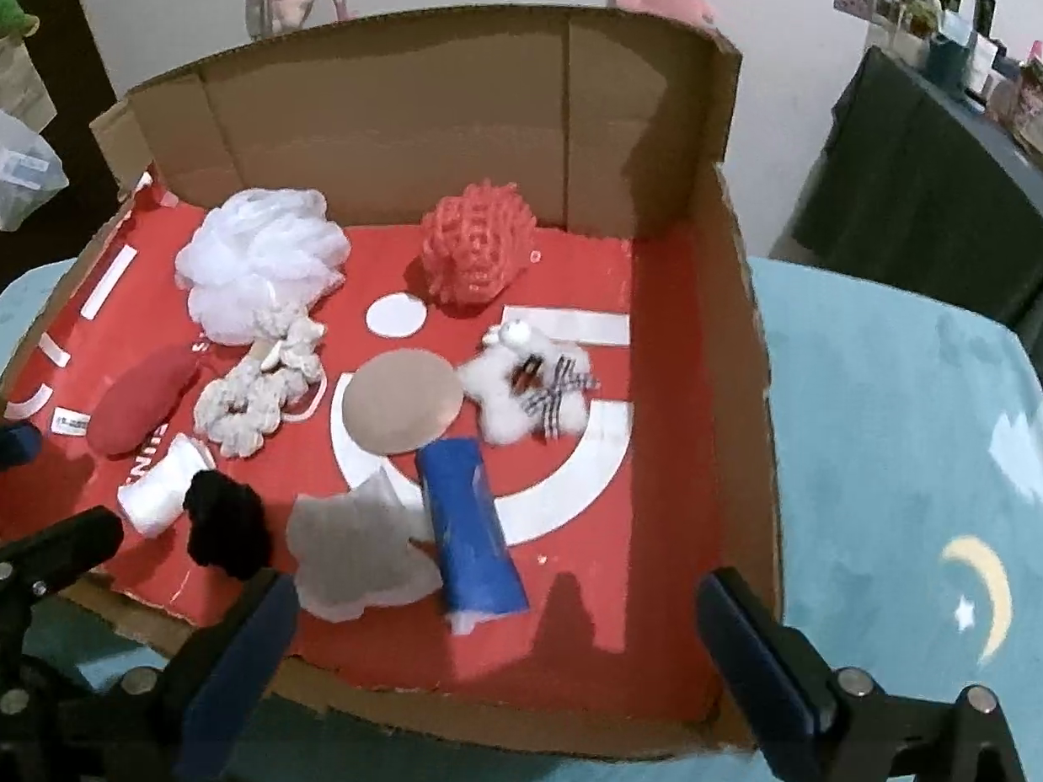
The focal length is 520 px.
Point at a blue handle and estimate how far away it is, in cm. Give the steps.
Pixel: (473, 520)
Edge pixels: (436, 542), (499, 523)
Size in pixels = √((499 − 436)² + (542 − 523)²) = 66 px
True size ≈ 2.4 cm
Depth = focal length × true size / size in pixels = 520 × 2.4 / 66 = 18.9 cm
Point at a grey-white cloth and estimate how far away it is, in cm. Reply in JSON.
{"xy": [355, 545], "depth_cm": 18.7}
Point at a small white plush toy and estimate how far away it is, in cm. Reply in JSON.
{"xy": [528, 393], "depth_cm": 21.9}
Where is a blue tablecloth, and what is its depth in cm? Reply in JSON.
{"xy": [916, 478], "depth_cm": 19.7}
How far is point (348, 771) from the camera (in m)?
0.155
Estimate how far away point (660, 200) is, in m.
0.255
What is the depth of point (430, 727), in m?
0.131
